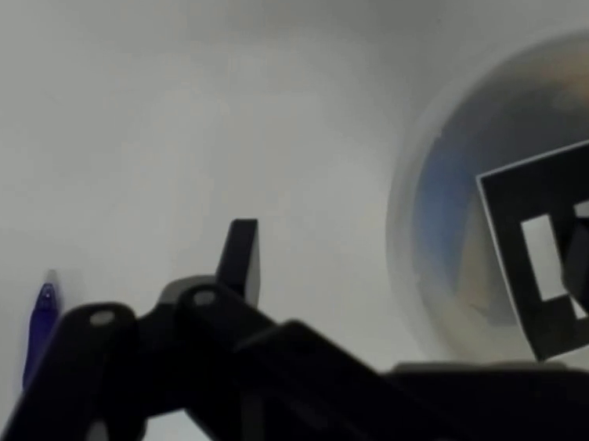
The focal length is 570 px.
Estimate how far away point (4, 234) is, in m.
0.24
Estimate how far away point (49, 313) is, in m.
0.24
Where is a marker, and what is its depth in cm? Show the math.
Position in the image: (47, 302)
Edge pixels: (22, 381), (57, 279)
Size in the image = √((57 − 22)² + (381 − 279)²) = 108 px
Actual size ≈ 4.5 cm
Depth = focal length × actual size ÷ size in the image = 570 × 4.5 ÷ 108 = 23.8 cm
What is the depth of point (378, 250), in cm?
23.9
